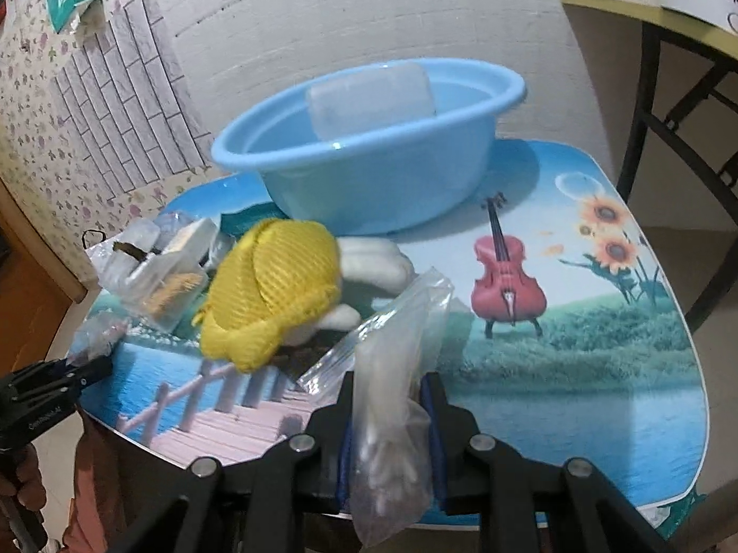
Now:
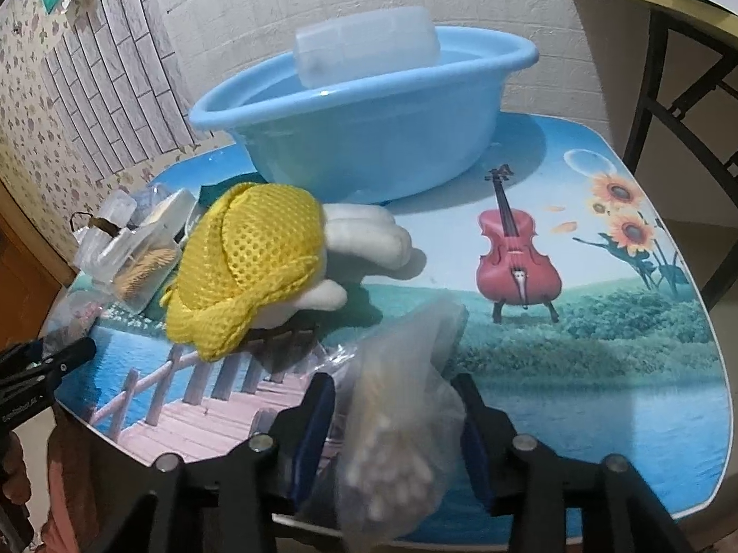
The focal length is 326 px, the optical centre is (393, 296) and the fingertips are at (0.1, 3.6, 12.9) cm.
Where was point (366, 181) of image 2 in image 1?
[374, 215]
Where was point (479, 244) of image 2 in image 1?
[474, 269]
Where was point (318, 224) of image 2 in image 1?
[335, 257]
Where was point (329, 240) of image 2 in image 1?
[344, 271]
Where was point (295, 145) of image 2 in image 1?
[310, 185]
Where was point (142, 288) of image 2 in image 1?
[170, 310]
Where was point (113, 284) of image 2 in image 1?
[146, 305]
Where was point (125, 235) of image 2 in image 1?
[152, 260]
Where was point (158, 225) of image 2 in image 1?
[184, 252]
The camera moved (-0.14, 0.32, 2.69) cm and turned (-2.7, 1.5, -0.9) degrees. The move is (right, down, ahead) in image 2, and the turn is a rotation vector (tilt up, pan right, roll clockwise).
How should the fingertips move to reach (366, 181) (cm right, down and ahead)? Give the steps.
Same point in image 1: (374, 215)
Lens distortion: too large to triangulate
Estimated depth ≈ 18.2 cm
Right of the camera ≈ -1.6 cm
Down from the camera ≈ -6.7 cm
Offset = (right, down, depth) − fingertips = (-1.6, -6.7, 18.2) − (0.1, 3.6, 12.9) = (-1.7, -10.3, 5.3) cm
Would the fingertips close on that exact spot? no
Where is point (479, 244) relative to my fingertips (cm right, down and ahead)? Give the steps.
Same point in image 1: (474, 269)
Lens distortion: small
With the camera's turn undone = (474, 269) rotated by (2.7, -1.5, 0.9) degrees = (466, 255)
Disparity in x = 466 − 479 = -13 px
Pixels from centre = 466 − 393 = 73 px
Depth = (focal length × move right − pixels from centre × move ahead) ÷ disparity = (326 × (-0.14) − 73 × 2.69) ÷ (-13) = (-45.64 − 196.37) ÷ (-13) = -242.01 ÷ (-13) = 18.6 cm
Right of the camera ≈ 5.1 cm
Down from the camera ≈ -3.0 cm
Offset = (right, down, depth) − fingertips = (5.1, -3.0, 18.6) − (0.1, 3.6, 12.9) = (5.0, -6.6, 5.7) cm
Would the fingertips close on that exact spot? no
